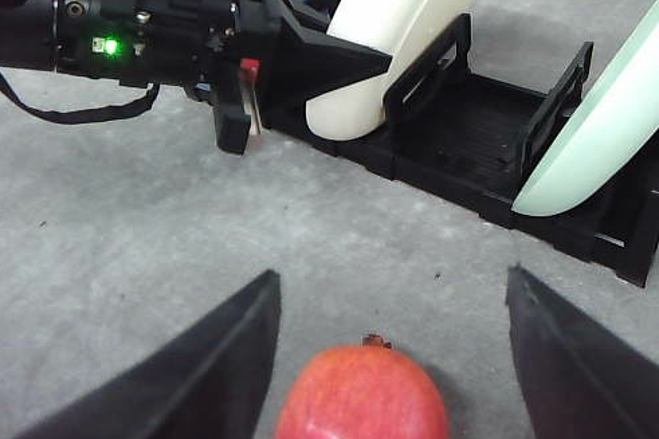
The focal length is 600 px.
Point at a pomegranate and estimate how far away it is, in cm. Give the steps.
Location: (360, 407)
Edge pixels: (286, 400), (443, 400)
Span in pixels = 443 - 286 = 157 px
Physical span ≈ 6.9 cm
Distance = focal length * physical span / span in pixels = 600 * 6.9 / 157 = 26.4 cm
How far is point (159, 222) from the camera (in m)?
0.43
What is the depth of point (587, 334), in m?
0.10
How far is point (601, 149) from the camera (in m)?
0.26
